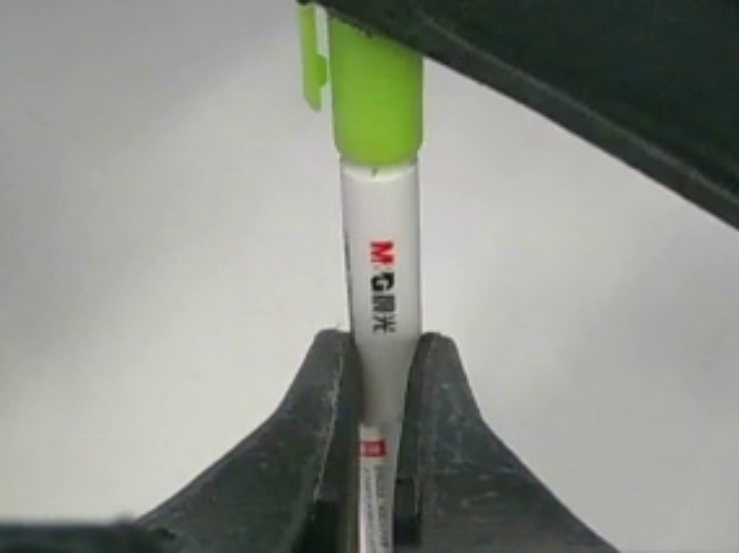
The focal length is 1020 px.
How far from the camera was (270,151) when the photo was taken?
388 millimetres

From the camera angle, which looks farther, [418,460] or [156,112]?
[156,112]

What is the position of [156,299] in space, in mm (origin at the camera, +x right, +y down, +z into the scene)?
(-71, 8, 348)

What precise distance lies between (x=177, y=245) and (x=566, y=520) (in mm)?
289

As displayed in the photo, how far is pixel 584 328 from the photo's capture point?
1.425 ft

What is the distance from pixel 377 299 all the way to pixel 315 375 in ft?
0.047

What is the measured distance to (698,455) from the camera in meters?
0.443

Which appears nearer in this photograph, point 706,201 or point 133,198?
point 706,201

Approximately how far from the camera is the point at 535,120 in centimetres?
46.1

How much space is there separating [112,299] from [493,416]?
0.498ft

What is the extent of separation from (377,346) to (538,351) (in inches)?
11.50

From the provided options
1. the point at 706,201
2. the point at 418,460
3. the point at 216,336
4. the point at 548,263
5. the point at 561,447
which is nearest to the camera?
the point at 418,460

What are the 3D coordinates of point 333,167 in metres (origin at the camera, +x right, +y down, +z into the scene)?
(-0.014, -0.043, 0.400)

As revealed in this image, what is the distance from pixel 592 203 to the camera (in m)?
0.461

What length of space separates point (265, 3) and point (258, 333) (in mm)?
138

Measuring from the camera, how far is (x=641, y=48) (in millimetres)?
109

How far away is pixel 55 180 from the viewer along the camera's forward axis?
34.5 cm

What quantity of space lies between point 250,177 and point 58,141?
0.226 feet

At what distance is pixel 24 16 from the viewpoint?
359mm

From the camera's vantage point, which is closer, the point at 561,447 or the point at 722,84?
the point at 722,84

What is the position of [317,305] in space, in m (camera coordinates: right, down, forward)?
(-0.018, 0.010, 0.377)

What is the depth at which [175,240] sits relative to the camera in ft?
1.174

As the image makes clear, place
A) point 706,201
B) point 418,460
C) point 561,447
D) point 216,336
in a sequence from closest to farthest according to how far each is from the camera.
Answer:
point 418,460 < point 706,201 < point 216,336 < point 561,447
